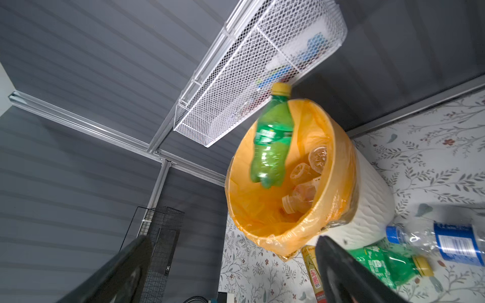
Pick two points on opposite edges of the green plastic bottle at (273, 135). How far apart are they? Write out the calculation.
True size ≈ 7.0 cm
Endpoints: (255, 132), (291, 138)
Apparent size = √((291 − 255)² + (138 − 132)²) = 36 px
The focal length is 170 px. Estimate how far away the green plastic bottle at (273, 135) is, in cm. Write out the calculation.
Distance from the camera = focal length × true size ÷ apparent size = 170 × 7.0 ÷ 36 = 33.1 cm
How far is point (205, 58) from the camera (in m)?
0.391
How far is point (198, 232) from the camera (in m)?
0.842
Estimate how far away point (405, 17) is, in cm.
30.0
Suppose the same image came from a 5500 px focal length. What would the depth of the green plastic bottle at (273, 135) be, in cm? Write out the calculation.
Distance from the camera = focal length × true size ÷ apparent size = 5500 × 7.0 ÷ 36 = 1069.4 cm
